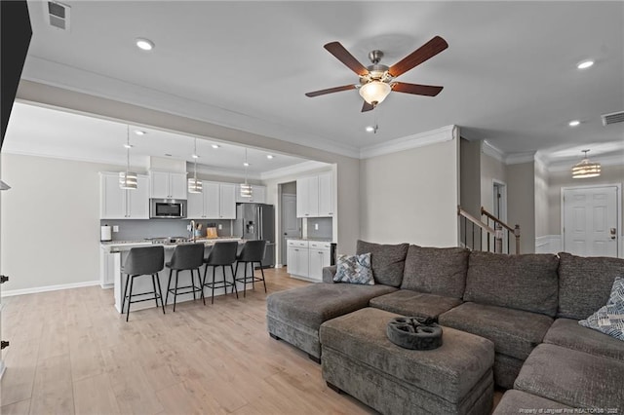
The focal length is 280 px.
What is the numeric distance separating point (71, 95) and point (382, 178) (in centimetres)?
455

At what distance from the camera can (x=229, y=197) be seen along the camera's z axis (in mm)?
7555

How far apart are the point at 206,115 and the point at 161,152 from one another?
110 inches

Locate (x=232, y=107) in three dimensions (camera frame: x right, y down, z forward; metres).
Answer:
(-1.02, -1.28, 3.62)

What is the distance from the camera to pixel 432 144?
4.61m

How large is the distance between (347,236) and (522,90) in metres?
3.43

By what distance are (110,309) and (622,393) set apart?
5390 millimetres

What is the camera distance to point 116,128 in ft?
13.8

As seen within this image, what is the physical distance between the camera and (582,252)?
6680mm

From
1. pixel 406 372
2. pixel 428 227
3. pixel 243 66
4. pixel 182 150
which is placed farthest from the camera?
pixel 182 150

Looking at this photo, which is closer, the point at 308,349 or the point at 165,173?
the point at 308,349

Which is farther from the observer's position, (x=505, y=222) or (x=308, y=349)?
(x=505, y=222)

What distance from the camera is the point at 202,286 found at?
4.59 m

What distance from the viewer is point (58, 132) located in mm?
4398

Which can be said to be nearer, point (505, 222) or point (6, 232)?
point (6, 232)

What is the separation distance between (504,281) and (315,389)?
198cm

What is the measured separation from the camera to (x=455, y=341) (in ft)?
6.18

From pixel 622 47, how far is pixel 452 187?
2283 millimetres

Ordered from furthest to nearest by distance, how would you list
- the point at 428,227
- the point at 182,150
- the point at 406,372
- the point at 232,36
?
the point at 182,150
the point at 428,227
the point at 232,36
the point at 406,372

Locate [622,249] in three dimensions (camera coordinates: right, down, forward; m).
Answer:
(6.74, 0.92, 6.11)

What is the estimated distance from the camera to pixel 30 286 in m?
5.18

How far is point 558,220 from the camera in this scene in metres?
7.04

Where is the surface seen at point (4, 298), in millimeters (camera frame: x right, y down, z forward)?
(-5266, 1561, 4816)
